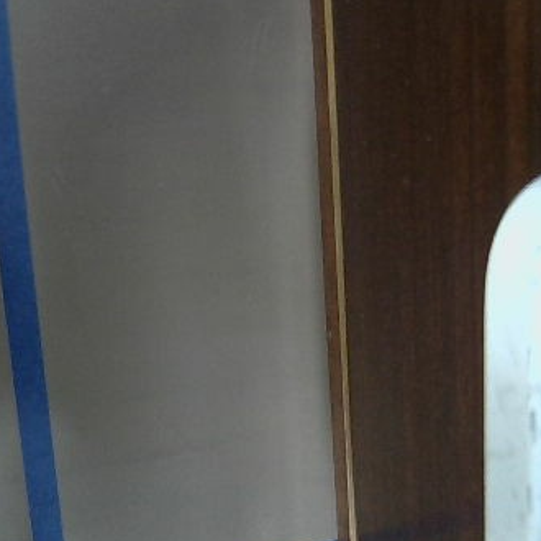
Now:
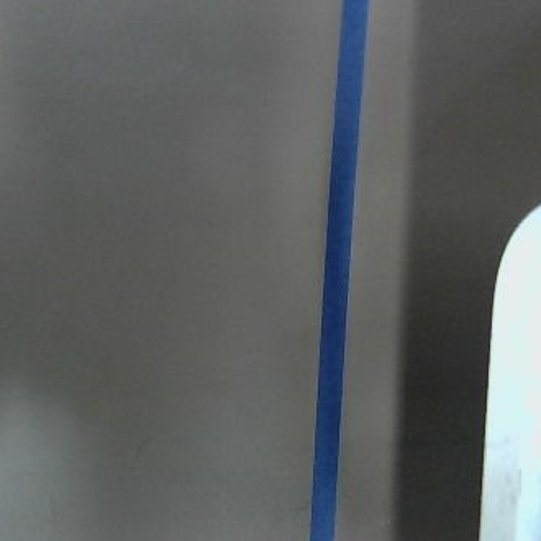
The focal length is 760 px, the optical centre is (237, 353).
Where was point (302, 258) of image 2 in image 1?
out of view
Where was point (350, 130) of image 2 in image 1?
[4, 108]
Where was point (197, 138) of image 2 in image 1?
out of view
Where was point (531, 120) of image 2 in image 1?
[238, 72]
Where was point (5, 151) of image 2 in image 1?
out of view
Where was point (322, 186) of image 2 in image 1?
out of view
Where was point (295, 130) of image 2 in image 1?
out of view
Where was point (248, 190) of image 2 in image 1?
out of view
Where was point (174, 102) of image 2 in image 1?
out of view
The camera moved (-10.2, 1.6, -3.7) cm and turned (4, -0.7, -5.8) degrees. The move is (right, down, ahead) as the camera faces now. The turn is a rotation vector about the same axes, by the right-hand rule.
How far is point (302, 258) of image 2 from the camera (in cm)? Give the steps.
Same point in image 1: out of view, so can't triangulate
Estimated depth ≈ 27.7 cm
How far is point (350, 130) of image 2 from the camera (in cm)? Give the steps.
Same point in image 1: (4, 108)
Lens distortion: small
With the camera's turn undone = (4, 108) rotated by (-4, 0.7, 5.8) degrees = (41, 145)
Parallax in x = 41 - 350 = -309 px
Pixels from centre = 41 - 237 = -196 px
Depth = (focal length · move right - pixels from centre · move ahead) / parallax = (760 · (-10.2) - (-196) · (-3.7)) / (-309) = (-7752 - 725.2) / (-309) = -8477.2 / (-309) = 27.4 cm
